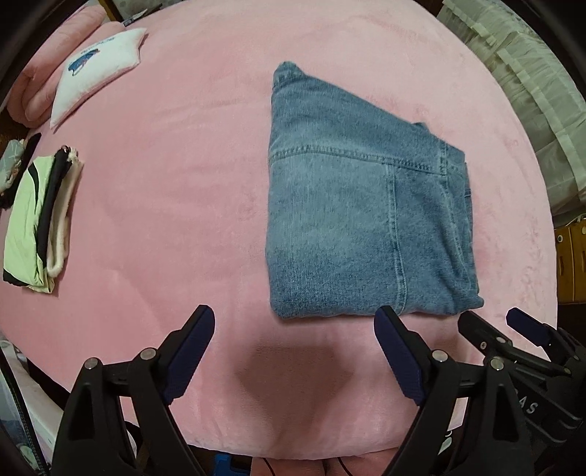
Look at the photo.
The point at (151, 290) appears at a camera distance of eleven inches.
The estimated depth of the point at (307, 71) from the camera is twelve inches.
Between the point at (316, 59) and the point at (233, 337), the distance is nineteen inches.
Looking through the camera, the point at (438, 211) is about ten inches away.
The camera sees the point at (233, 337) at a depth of ten inches.
